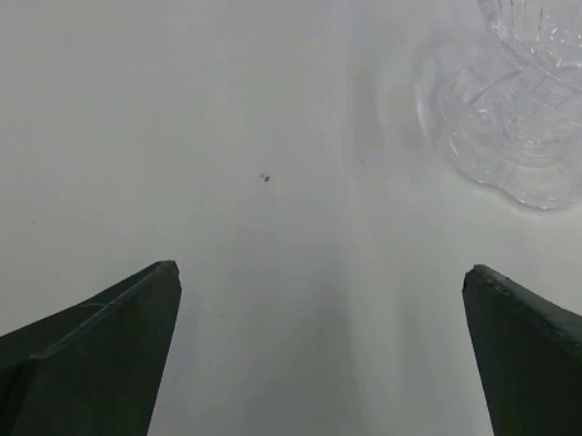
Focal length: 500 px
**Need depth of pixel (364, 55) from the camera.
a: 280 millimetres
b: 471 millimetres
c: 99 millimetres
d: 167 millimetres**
a

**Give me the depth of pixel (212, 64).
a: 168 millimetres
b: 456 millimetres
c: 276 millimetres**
c

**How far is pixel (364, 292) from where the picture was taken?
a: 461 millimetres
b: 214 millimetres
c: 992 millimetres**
b

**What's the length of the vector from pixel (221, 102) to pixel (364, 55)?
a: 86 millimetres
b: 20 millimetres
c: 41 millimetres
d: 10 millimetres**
a

